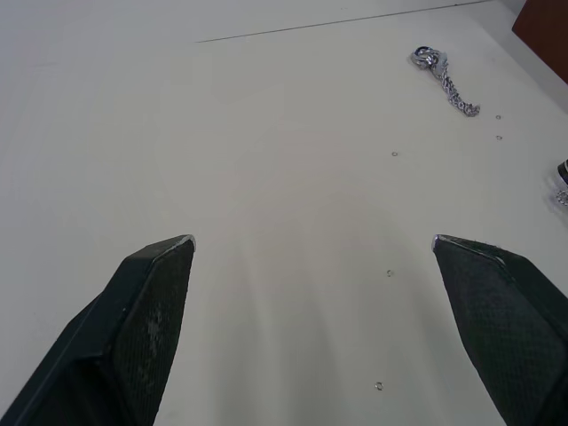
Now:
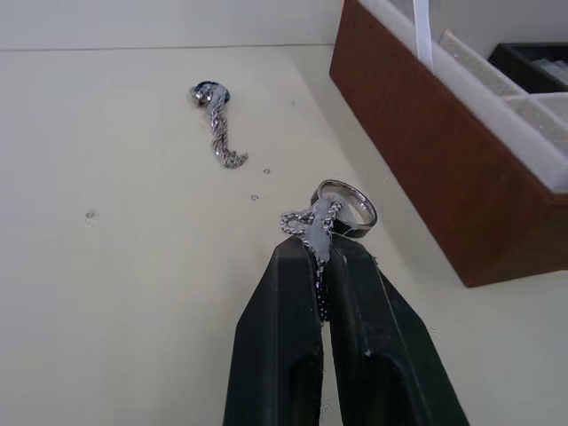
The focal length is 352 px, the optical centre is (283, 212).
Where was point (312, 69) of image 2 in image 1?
[496, 27]
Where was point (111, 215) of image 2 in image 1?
[407, 154]
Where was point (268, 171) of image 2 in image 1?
[499, 117]
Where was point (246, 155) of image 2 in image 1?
[479, 106]
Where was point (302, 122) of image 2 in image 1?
[508, 76]
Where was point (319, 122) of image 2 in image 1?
[521, 74]
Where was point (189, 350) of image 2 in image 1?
[508, 233]
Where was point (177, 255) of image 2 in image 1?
[468, 178]
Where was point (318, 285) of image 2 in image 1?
out of view
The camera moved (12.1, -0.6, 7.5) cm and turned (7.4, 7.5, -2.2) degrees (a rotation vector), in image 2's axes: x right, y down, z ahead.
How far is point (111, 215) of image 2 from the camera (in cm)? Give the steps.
In image 1: (407, 154)
Lens distortion: small
With the camera's turn undone = (407, 154) rotated by (-7.4, -7.5, 2.2) degrees = (357, 205)
Parallax in x = 357 - 111 = 246 px
Pixels from centre = 357 - 283 = 74 px
Depth = (focal length * move right - pixels from centre * move ahead) / parallax = (352 * 12.1 - 74 * 7.5) / 246 = (4259.2 - 555) / 246 = 3704.2 / 246 = 15.1 cm
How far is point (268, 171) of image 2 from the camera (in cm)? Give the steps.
In image 1: (499, 117)
Lens distortion: small
With the camera's turn undone = (499, 117) rotated by (-7.4, -7.5, 2.2) degrees = (438, 176)
Parallax in x = 438 - 268 = 170 px
Pixels from centre = 438 - 283 = 155 px
Depth = (focal length * move right - pixels from centre * move ahead) / parallax = (352 * 12.1 - 155 * 7.5) / 170 = (4259.2 - 1162.5) / 170 = 3096.7 / 170 = 18.2 cm
